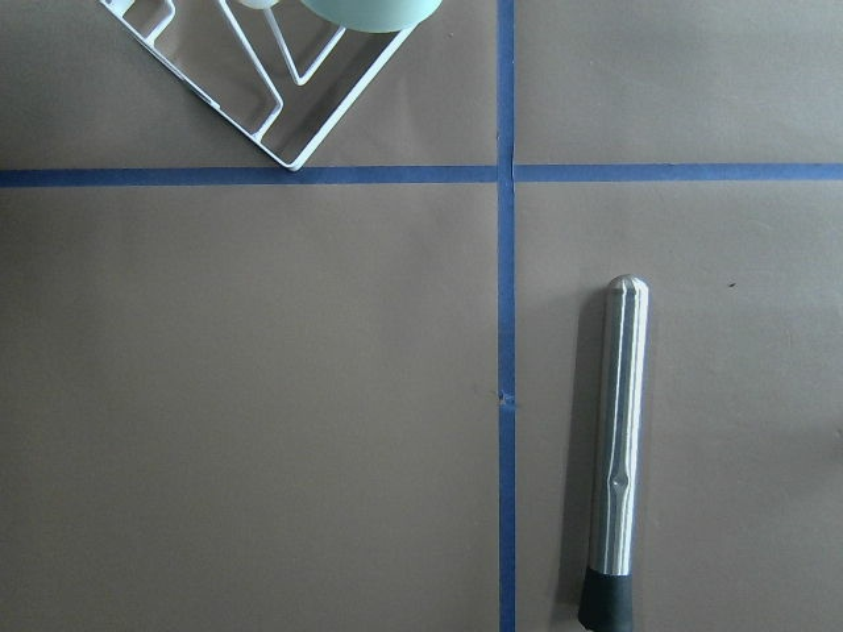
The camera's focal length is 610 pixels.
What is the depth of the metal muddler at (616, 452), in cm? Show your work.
Real size ≈ 2.4 cm
Edge pixels: (596, 452), (638, 454)
Size in the image = sqrt((638 - 596)^2 + (454 - 452)^2) = 42 px
Distance = focal length * real size / size in the image = 610 * 2.4 / 42 = 34.9 cm
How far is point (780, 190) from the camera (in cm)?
36.3
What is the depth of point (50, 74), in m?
0.34
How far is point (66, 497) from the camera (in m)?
0.36
